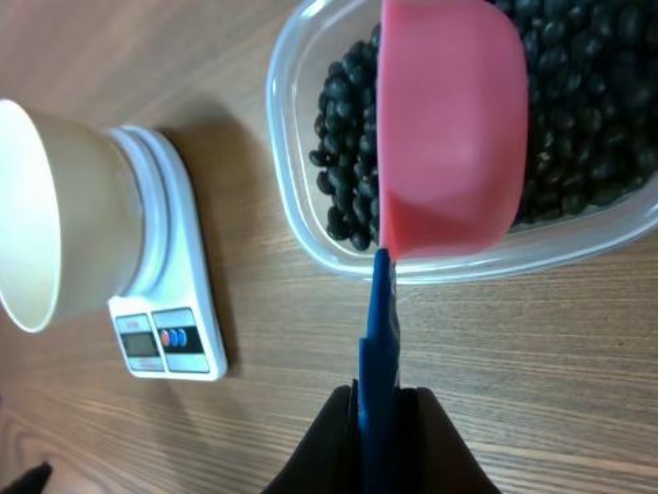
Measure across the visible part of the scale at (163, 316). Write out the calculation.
Physical size ≈ 21.1 cm
Edge pixels: (127, 127), (176, 377)
Size in pixels = √((176 − 127)² + (377 − 127)²) = 255 px
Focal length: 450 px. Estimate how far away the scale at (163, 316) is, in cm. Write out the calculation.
Depth = focal length × physical size / size in pixels = 450 × 21.1 / 255 = 37.2 cm
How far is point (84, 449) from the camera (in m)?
0.571
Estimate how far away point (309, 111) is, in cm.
20.0
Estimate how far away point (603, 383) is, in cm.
19.7
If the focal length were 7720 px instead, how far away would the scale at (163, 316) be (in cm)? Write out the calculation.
Depth = focal length × physical size / size in pixels = 7720 × 21.1 / 255 = 638.8 cm
